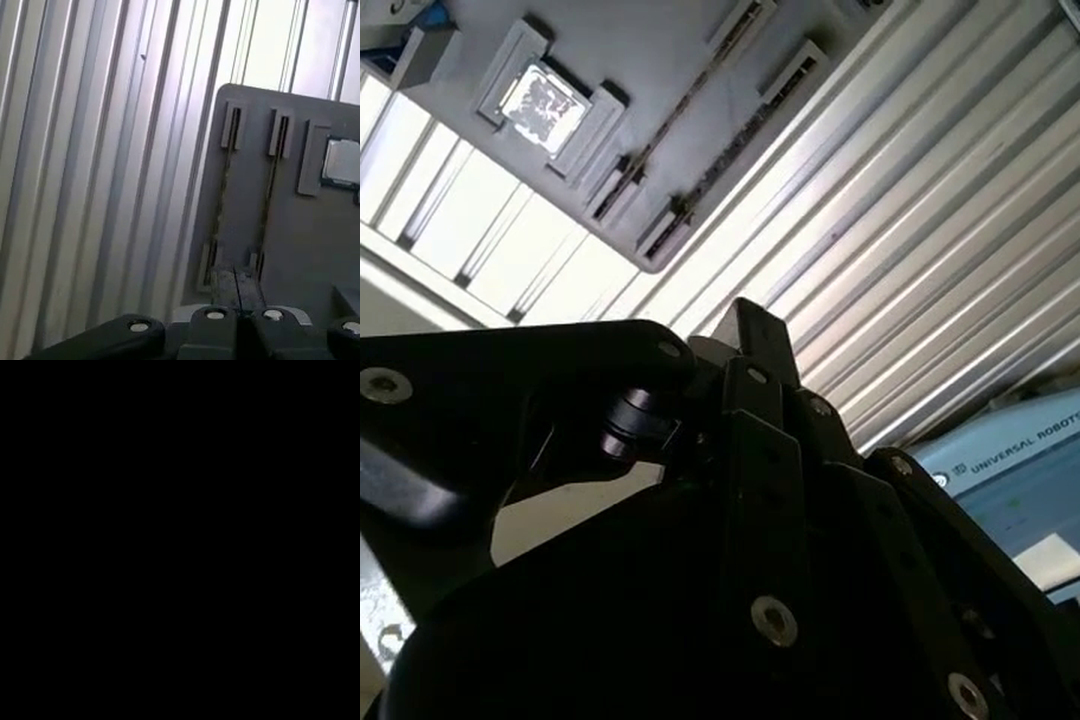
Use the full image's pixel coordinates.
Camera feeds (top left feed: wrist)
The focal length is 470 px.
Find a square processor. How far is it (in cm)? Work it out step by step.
Location: (346, 164)
Endpoints: (342, 185), (351, 140)
Apparent span = √((351 − 342)² + (185 − 140)²) = 46 px
Actual span ≈ 3.5 cm
Distance = focal length × actual span / apparent span = 470 × 3.5 / 46 = 35.8 cm
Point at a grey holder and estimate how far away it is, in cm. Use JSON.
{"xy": [294, 237], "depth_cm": 36.8}
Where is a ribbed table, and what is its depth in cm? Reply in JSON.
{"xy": [79, 142], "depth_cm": 37.5}
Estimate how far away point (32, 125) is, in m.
0.375
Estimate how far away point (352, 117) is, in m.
0.364
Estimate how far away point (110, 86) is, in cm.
37.6
